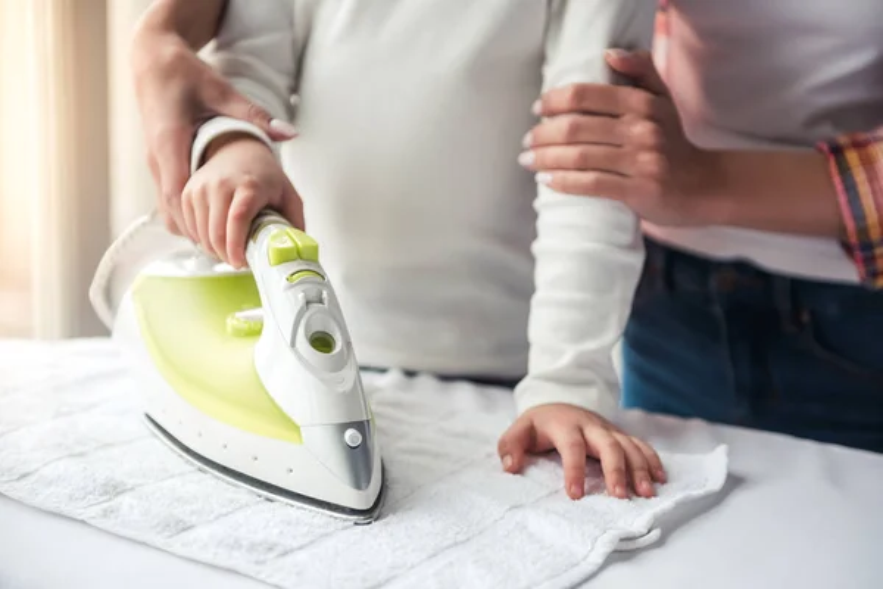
Input: What is the depth value of the green and white iron at (246, 365)?
Output: roughly 943 millimetres
Input: Work out how far the green and white iron at (246, 365) is from the iron soleplate at (268, 488).
Output: roughly 89 millimetres
Input: Depth of the iron soleplate at (268, 488) from the viewer?
Output: roughly 889 millimetres
Input: Depth to the spot at (841, 53), please.
Output: roughly 1112 millimetres
Input: How far away does the spot at (215, 284) sit from the point where this was shot?
Output: roughly 1035 millimetres
Input: Can you measure the spot at (215, 284) to the spot at (389, 421)?
Output: roughly 146 millimetres
Input: Give me the range from the camera to the spot at (448, 474).
Output: roughly 936 millimetres
Input: What's the z-distance of the spot at (389, 421) from the camera?
Output: roughly 1029 millimetres
